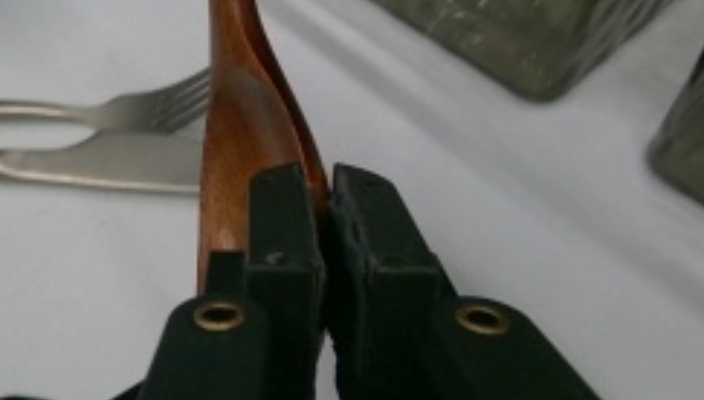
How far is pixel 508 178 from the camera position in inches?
7.80

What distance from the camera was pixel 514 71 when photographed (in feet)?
0.68

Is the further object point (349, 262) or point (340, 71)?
point (340, 71)

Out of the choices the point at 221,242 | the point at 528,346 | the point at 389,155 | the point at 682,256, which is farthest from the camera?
the point at 389,155

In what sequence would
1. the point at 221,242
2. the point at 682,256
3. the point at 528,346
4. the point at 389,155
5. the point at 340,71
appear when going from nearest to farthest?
the point at 528,346
the point at 221,242
the point at 682,256
the point at 389,155
the point at 340,71

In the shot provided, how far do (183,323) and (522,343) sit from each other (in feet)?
0.11

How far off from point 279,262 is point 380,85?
0.15 meters

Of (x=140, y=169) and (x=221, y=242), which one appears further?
(x=140, y=169)

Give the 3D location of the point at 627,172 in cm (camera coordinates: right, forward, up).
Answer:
(7.9, 19.8, 0.8)

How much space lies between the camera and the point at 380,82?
0.723 ft

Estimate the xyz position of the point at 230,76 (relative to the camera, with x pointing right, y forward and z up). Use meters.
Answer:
(-0.028, 0.142, 0.028)

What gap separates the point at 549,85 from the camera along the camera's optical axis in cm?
20.5

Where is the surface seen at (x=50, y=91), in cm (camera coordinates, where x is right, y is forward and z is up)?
(-11.5, 22.5, 4.1)

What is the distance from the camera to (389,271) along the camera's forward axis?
0.240 feet

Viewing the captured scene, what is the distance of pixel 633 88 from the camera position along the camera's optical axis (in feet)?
0.71

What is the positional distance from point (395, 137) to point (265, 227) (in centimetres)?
13.0

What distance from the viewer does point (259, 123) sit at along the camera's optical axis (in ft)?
0.42

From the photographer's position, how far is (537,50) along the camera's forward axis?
196 mm

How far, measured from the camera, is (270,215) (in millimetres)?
86

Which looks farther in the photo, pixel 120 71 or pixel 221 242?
pixel 120 71

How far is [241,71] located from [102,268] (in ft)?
0.27

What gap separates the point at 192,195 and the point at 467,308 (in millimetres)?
141

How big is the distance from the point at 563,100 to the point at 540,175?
3.2 centimetres
